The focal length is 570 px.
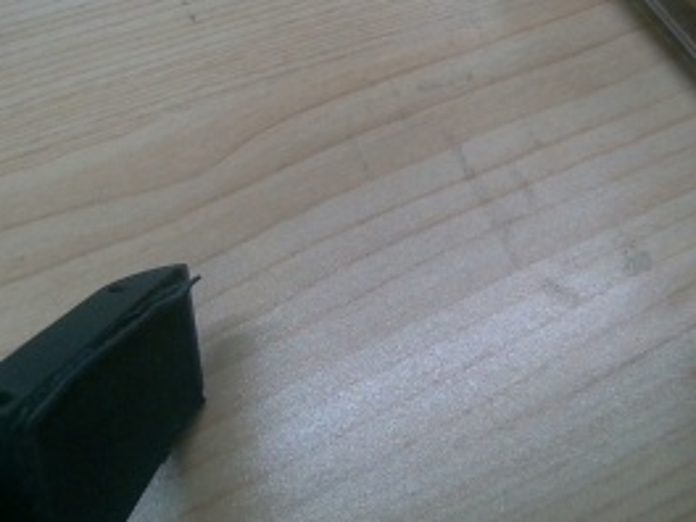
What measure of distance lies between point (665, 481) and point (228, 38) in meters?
0.135

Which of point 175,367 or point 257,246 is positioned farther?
point 257,246

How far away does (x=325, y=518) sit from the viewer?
10.1cm

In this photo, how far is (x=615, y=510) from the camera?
0.313ft

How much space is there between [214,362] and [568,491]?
0.069m

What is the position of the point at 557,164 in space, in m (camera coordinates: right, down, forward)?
(0.046, -0.021, 0.121)

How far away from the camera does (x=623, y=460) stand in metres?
0.098

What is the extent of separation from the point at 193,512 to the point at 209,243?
5.1 centimetres

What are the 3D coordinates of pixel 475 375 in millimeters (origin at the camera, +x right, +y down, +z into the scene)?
(24, 22, 107)

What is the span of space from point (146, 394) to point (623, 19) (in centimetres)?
13.4

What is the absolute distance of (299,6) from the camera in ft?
0.476

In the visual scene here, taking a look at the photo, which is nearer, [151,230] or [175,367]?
[175,367]

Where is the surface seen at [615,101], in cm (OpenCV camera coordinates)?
(6.2, -3.7, 12.6)

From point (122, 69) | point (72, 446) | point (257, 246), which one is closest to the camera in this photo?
point (72, 446)

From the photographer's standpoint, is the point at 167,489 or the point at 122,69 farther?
the point at 122,69

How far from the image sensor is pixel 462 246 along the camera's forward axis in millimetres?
117

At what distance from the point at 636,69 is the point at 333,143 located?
7.4 cm

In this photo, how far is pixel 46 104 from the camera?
0.458ft

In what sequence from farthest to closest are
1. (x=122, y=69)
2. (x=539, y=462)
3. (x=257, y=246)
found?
(x=122, y=69) > (x=257, y=246) > (x=539, y=462)

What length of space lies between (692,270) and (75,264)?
126mm

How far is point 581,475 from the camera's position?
9.8 centimetres

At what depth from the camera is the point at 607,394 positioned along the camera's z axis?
10.3 cm

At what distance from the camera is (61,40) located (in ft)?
0.482
